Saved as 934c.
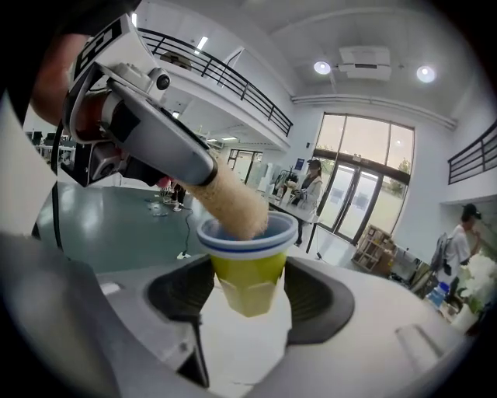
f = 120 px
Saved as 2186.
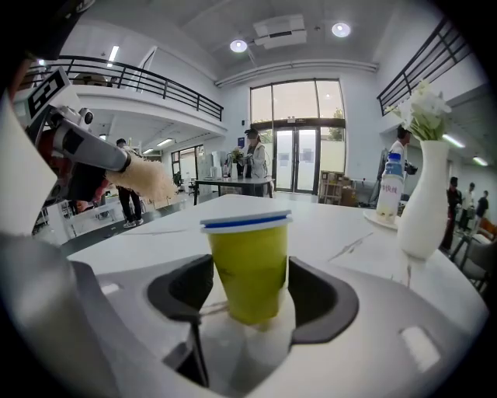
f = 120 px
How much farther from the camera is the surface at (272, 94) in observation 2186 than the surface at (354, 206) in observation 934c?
0.55 meters.

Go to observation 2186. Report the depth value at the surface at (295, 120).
3.49 meters.

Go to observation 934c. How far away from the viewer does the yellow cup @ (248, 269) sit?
0.07 meters.

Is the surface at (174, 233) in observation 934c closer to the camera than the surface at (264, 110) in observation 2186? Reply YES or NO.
YES.

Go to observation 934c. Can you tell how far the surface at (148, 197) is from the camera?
1.99 meters.

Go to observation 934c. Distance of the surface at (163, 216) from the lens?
1.63 meters.

